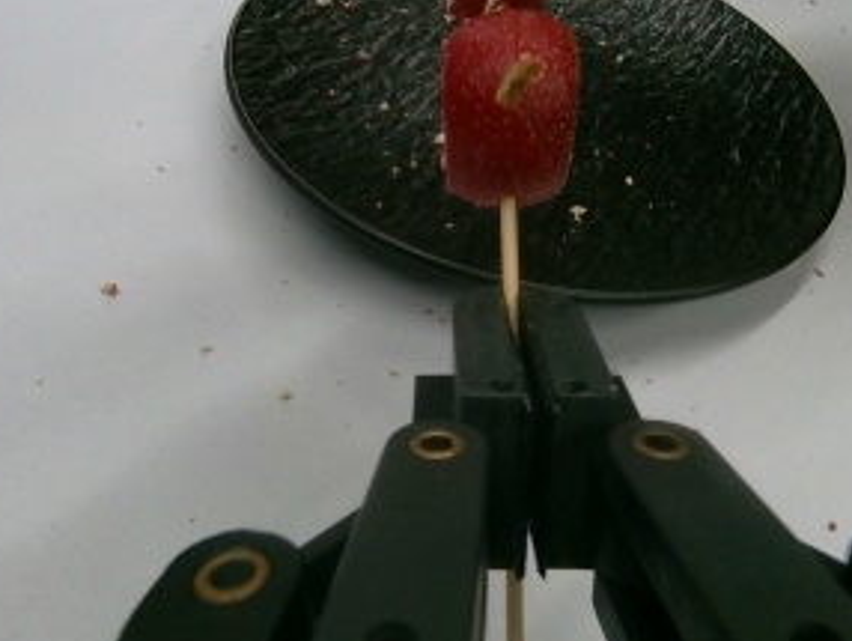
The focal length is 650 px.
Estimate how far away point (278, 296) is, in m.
0.174
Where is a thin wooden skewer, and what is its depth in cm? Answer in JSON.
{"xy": [507, 251], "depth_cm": 10.0}
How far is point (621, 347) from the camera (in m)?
0.179
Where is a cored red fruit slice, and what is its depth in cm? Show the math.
Location: (510, 55)
Edge pixels: (510, 10), (510, 195)
Size in the image = 195 - 10 = 185 px
True size ~ 2.7 cm
Depth = focal length * true size / size in the image = 650 * 2.7 / 185 = 9.5 cm
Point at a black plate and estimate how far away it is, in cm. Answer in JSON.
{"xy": [701, 198], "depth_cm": 20.3}
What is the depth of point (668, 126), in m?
0.230
